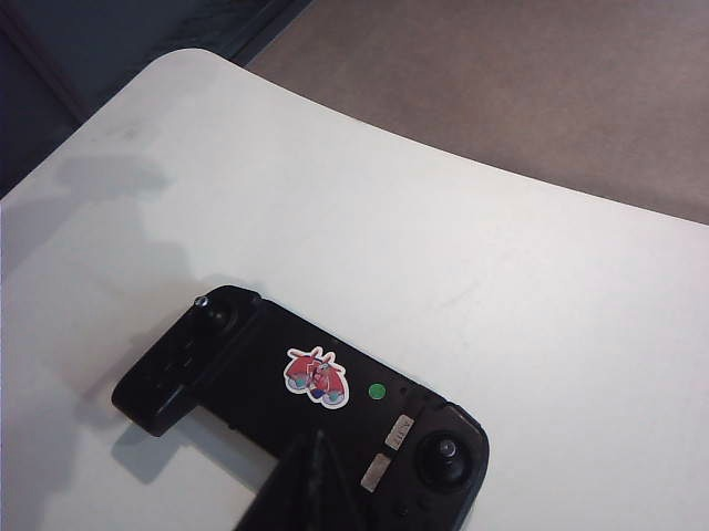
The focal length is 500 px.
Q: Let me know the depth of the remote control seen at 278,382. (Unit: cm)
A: approximately 31.4 centimetres
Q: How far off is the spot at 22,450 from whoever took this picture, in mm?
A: approximately 350 millimetres
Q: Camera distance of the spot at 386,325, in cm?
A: approximately 35.2 centimetres
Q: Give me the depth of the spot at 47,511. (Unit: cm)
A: approximately 32.6 centimetres
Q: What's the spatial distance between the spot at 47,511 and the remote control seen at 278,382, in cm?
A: approximately 17.6 centimetres
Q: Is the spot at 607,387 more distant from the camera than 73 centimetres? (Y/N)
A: N
